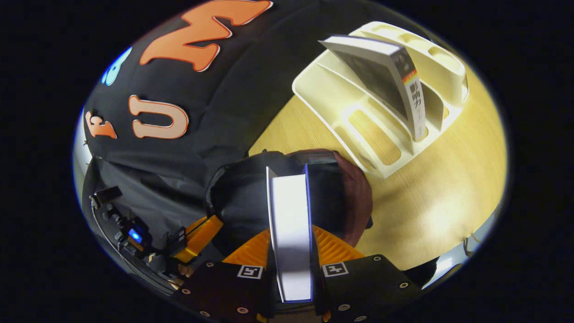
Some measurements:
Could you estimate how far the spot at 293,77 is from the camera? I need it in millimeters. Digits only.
491
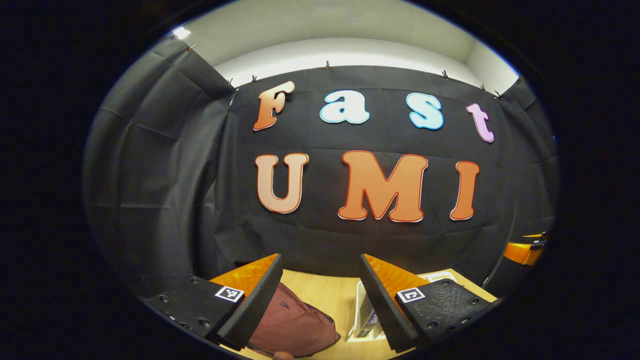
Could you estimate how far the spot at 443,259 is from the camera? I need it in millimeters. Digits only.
583
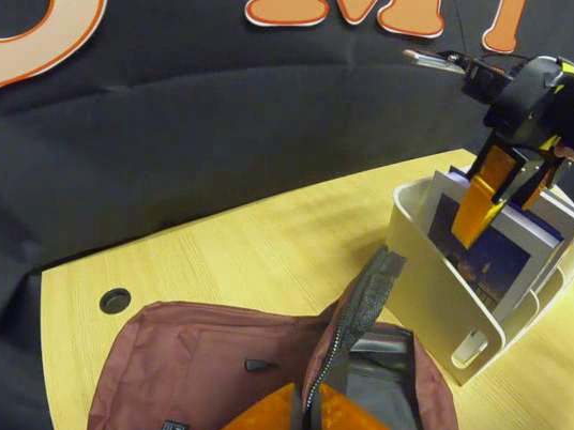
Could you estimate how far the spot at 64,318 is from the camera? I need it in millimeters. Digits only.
466
